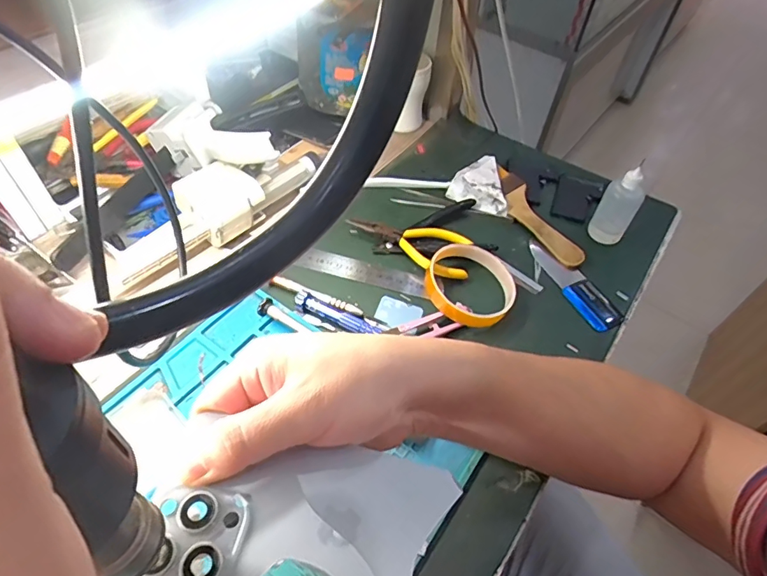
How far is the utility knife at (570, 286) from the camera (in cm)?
48.1
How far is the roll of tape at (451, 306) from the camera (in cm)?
45.1
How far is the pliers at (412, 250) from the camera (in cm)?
49.0
